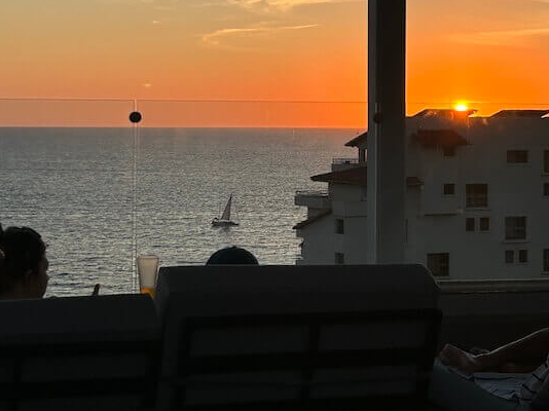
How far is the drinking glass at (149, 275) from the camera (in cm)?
535.5
